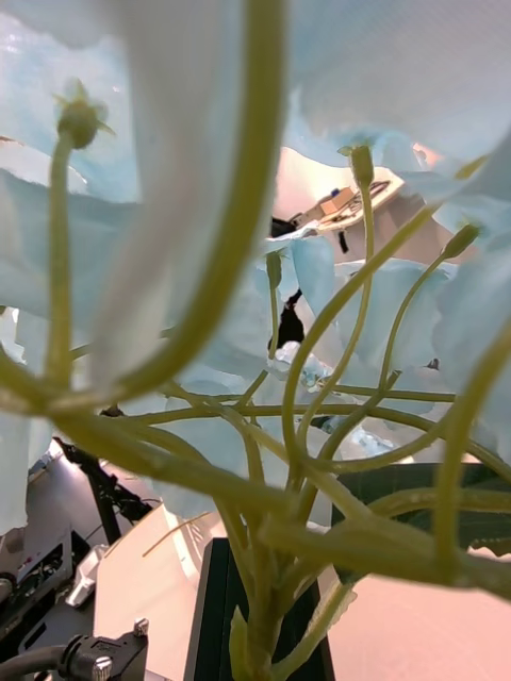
Estimate how far from the lens the spot at pixel (83, 628) is.
(A) 365 centimeters (B) 794 centimeters (C) 168 centimeters
(C)
Is the spot at pixel (39, 580) less than 100 centimeters away from where the picture was taken?
(A) Yes (B) No
(B)
What's nearer the camera in this picture, the spot at pixel (53, 644) or the spot at pixel (148, 632)?
(A) the spot at pixel (148, 632) (B) the spot at pixel (53, 644)
(A)
Depth reading at the spot at pixel (84, 602)?
(A) 924 centimeters (B) 182 centimeters (C) 537 centimeters (D) 312 centimeters
(B)
what depth is the spot at pixel (393, 605) at
(A) 66 centimeters (B) 97 centimeters (C) 45 centimeters (D) 31 centimeters
(C)
Work out how far the spot at pixel (187, 631) is from the camera's viewpoint.
(A) 32 centimeters (B) 18 centimeters (C) 59 centimeters (D) 10 centimeters
(C)
